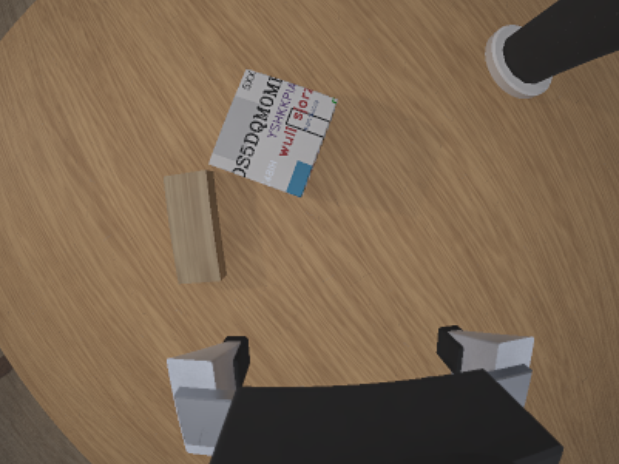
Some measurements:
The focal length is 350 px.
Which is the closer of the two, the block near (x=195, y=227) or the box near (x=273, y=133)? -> The box
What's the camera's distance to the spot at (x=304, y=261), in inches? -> 14 inches
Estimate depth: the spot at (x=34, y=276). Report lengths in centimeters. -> 36 centimeters
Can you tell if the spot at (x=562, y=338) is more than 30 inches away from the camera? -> No
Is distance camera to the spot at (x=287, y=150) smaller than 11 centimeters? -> No
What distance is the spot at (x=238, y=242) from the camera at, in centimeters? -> 35 centimeters
